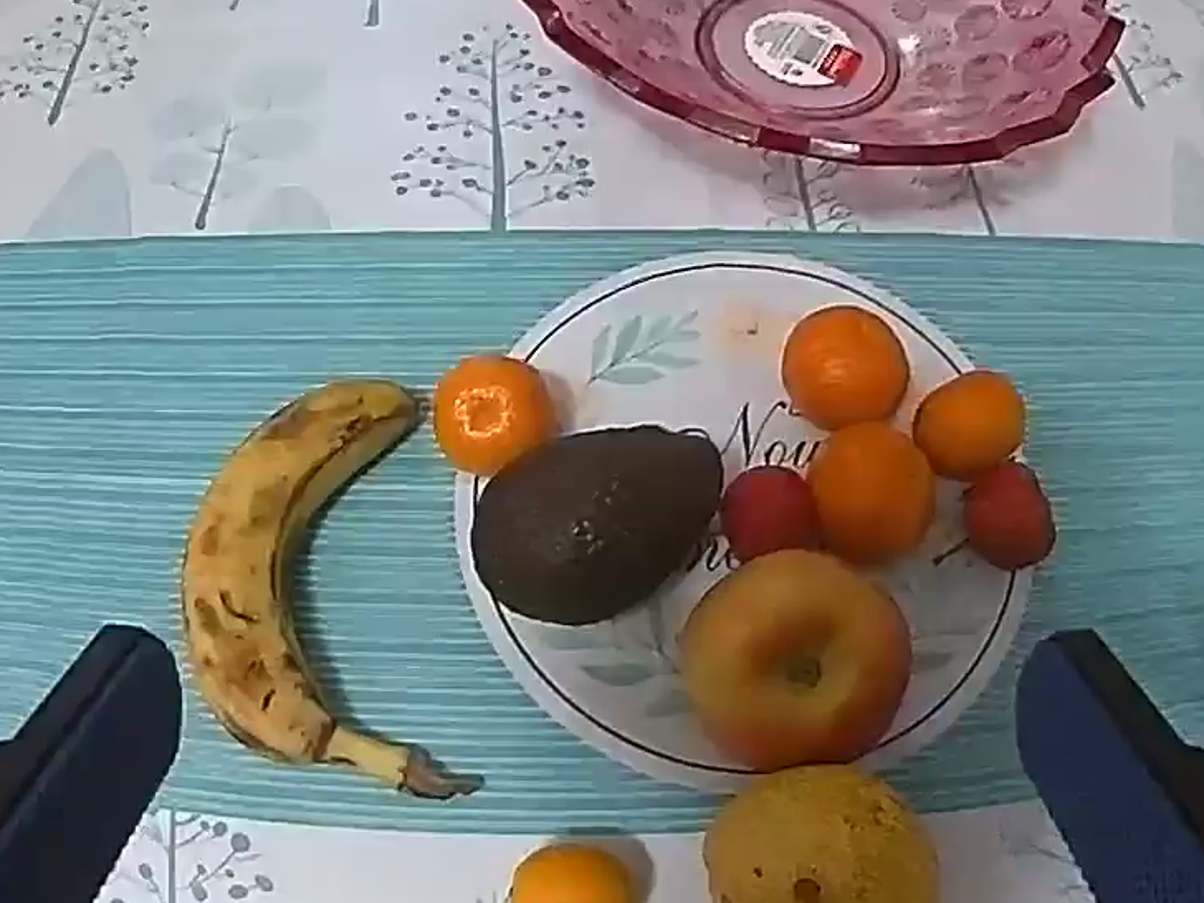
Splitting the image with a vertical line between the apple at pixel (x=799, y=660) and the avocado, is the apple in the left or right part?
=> right
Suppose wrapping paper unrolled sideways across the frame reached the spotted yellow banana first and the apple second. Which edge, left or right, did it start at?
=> left
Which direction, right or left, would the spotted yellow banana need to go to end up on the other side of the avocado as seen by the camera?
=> right
